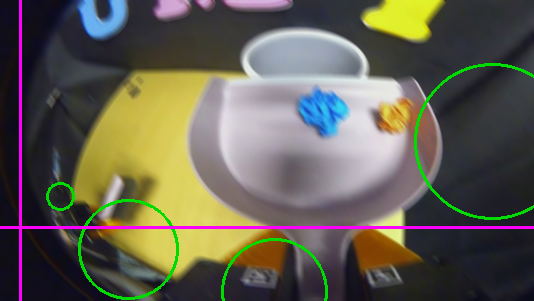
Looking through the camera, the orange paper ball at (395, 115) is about 14.1 cm away.
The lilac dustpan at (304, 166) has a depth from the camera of 16.2 cm.
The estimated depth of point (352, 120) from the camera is 16.0 cm.
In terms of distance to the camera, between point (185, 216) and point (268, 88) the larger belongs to point (185, 216).
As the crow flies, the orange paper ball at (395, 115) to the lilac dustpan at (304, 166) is 9.5 cm.
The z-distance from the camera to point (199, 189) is 41.3 cm.
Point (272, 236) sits 11.5 cm from the camera.
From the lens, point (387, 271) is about 5.7 cm away.
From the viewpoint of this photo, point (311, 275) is 8.3 cm away.
